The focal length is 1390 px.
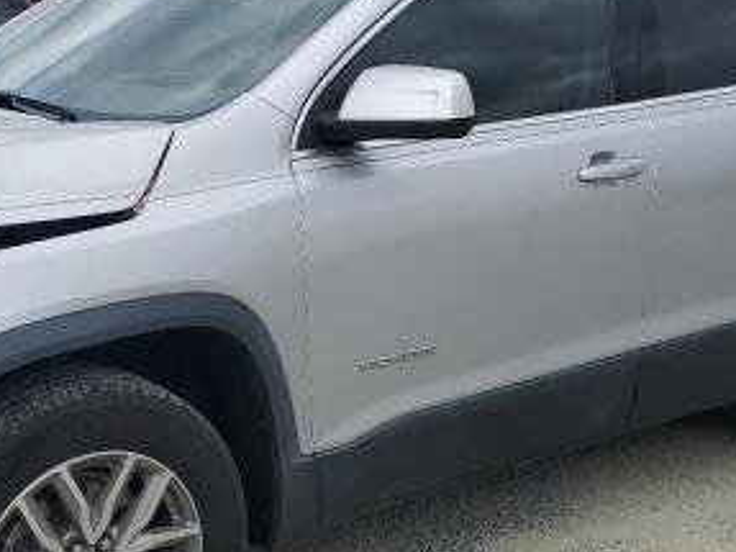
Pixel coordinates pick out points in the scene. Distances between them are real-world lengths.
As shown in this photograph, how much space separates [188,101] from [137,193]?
418 mm

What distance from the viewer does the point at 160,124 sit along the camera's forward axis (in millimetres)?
3155

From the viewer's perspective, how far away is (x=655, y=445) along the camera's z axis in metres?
5.03

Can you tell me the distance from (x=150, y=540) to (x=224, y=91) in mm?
1058

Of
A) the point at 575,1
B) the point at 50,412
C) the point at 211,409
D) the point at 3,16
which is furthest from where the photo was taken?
the point at 3,16

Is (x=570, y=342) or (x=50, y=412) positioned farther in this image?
(x=570, y=342)

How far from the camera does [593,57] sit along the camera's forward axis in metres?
3.91

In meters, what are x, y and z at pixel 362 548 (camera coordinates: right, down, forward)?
(-0.02, 0.79, 4.04)

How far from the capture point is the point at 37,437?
8.89 ft

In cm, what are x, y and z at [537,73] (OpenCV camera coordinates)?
(44, -54, 376)

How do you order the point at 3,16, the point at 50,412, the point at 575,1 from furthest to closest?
1. the point at 3,16
2. the point at 575,1
3. the point at 50,412

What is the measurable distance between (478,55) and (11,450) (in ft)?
5.39

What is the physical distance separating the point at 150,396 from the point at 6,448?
13.7 inches

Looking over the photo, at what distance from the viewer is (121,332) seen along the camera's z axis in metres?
2.84

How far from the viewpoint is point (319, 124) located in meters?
3.21

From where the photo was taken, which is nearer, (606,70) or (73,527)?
(73,527)

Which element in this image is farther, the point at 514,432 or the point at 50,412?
the point at 514,432

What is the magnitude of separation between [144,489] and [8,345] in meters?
0.48

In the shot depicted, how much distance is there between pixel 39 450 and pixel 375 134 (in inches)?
40.9

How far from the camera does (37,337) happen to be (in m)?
2.70

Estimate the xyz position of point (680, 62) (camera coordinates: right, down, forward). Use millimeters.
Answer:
(897, -614, 4136)

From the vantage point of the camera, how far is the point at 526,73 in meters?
3.74

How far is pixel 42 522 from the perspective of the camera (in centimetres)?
279
